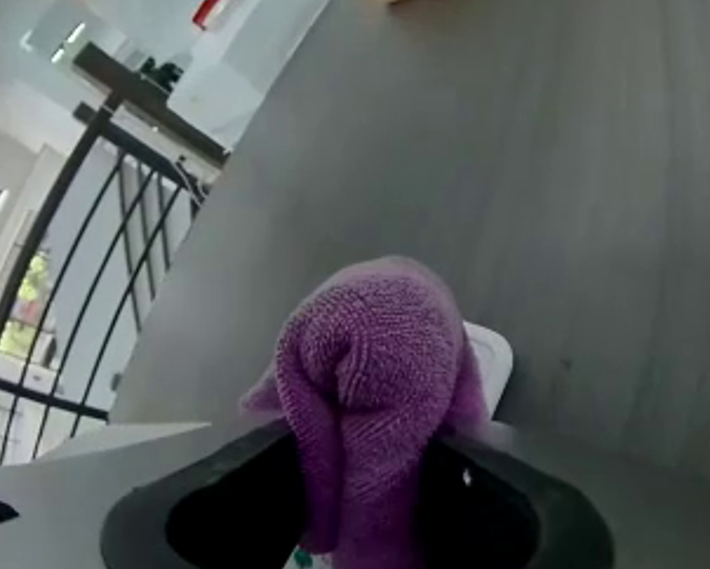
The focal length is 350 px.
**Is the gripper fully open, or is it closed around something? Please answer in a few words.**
Closed around a cloth

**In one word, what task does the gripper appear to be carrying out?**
Wiping

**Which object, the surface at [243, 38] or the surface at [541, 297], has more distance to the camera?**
I think the surface at [243, 38].

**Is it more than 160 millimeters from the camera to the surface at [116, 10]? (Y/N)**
Y

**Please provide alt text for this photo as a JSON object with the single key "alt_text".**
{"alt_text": "A wrist-level view of a bunched purple cloth between two dark gripper fingers above a grey surface, with a black railing in the background at left."}

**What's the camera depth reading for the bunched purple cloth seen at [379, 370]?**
The depth is 82 millimeters.

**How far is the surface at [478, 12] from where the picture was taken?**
About 222 millimeters from the camera.

